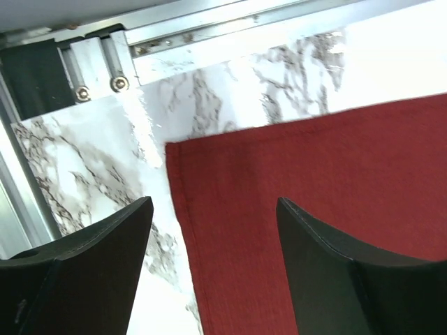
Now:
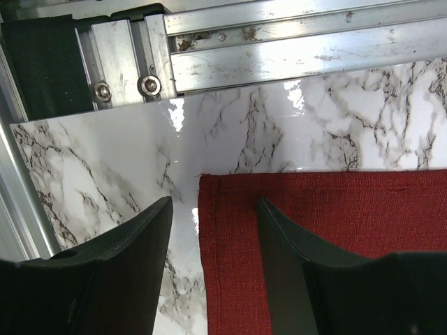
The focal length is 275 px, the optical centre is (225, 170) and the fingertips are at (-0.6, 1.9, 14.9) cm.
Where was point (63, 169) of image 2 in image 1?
[57, 154]
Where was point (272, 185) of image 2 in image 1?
[219, 143]
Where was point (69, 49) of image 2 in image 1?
[54, 64]
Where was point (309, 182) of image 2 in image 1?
[247, 135]
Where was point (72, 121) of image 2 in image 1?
[62, 114]
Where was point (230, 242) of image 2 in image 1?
[196, 195]
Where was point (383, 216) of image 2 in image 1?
[304, 154]
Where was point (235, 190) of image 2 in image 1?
[193, 150]
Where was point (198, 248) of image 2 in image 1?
[172, 205]
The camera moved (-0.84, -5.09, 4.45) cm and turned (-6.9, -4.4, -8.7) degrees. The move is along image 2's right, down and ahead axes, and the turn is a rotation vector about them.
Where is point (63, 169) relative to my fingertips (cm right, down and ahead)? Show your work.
Match in image 1: (57, 154)
Lens distortion: small
With the camera's turn undone = (57, 154) rotated by (6.9, 4.4, 8.7) degrees = (88, 99)
Shift in y = 99 - 169 = -70 px
Pixels from centre = 99 - 170 = -71 px
Depth = (focal length * move down - pixels from centre * move ahead) / shift = (275 * (-5.09) - (-71) * 4.45) / (-70) = (-1399.75 - (-315.95)) / (-70) = -1083.8 / (-70) = 15.5 cm
Right of the camera = (x - centre x) * depth / focal length = (63 - 225) * 15.5 / 275 = -9.1 cm
Down from the camera = (y - centre y) * depth / focal length = (169 - 170) * 15.5 / 275 = -0.1 cm
From the fingertips = (right, down, depth) - fingertips = (-9.1, -0.1, 15.5) - (-0.6, 1.9, 14.9) = (-8.5, -2.0, 0.6) cm
Between the fingers? no
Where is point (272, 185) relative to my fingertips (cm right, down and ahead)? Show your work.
Match in image 1: (219, 143)
Lens distortion: small
With the camera's turn undone = (219, 143) rotated by (6.9, 4.4, 8.7) degrees = (247, 110)
Shift in y = 110 - 185 = -75 px
Pixels from centre = 110 - 170 = -60 px
Depth = (focal length * move down - pixels from centre * move ahead) / shift = (275 * (-5.09) - (-60) * 4.45) / (-75) = (-1399.75 - (-267)) / (-75) = -1132.75 / (-75) = 15.1 cm
Right of the camera = (x - centre x) * depth / focal length = (272 - 225) * 15.1 / 275 = 2.6 cm
Down from the camera = (y - centre y) * depth / focal length = (185 - 170) * 15.1 / 275 = 0.8 cm
From the fingertips = (right, down, depth) - fingertips = (2.6, 0.8, 15.1) - (-0.6, 1.9, 14.9) = (3.2, -1.1, 0.2) cm
Between the fingers? maybe
